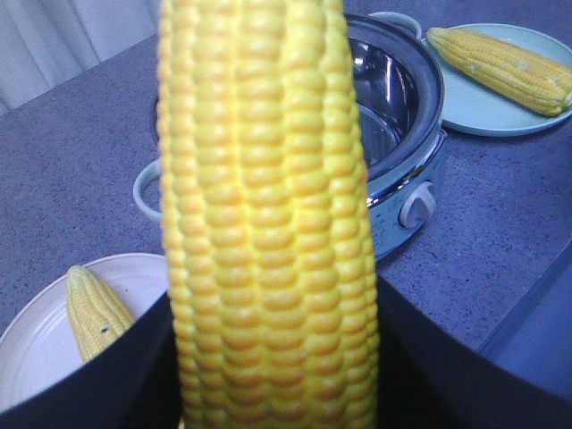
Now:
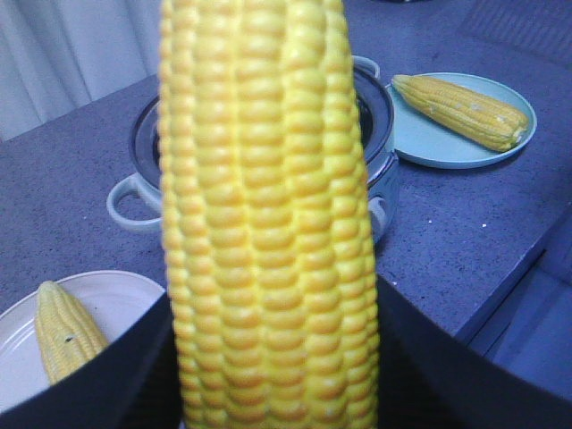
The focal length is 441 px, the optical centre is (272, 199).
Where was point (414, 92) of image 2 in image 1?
[453, 48]
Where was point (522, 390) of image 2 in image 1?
on the gripper
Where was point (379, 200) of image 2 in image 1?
[428, 185]
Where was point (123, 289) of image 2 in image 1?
[153, 272]
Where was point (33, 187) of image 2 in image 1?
[49, 159]
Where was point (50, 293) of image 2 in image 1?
[80, 280]
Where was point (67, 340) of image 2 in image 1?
[103, 331]
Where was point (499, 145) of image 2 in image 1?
[548, 109]
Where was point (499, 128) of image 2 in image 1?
[550, 91]
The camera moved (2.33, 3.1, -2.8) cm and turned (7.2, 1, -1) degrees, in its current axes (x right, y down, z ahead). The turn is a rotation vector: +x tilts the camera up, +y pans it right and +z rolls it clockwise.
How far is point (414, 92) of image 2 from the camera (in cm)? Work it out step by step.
Match in image 1: (453, 48)
Lens distortion: small
With the camera's turn undone = (453, 48) rotated by (-7.2, -1, 1) degrees = (440, 111)
Disparity in x = 440 - 414 = 26 px
Pixels from centre = 440 - 272 = 168 px
Depth = (focal length * move right - pixels from centre * move ahead) / disparity = (441 * 2.33 - 168 * (-2.8)) / 26 = (1027.53 - (-470.4)) / 26 = 1497.93 / 26 = 57.6 cm
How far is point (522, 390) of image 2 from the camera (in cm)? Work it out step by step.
Match in image 1: it moves with the camera, so can't triangulate
Depth ≈ 6.7 cm
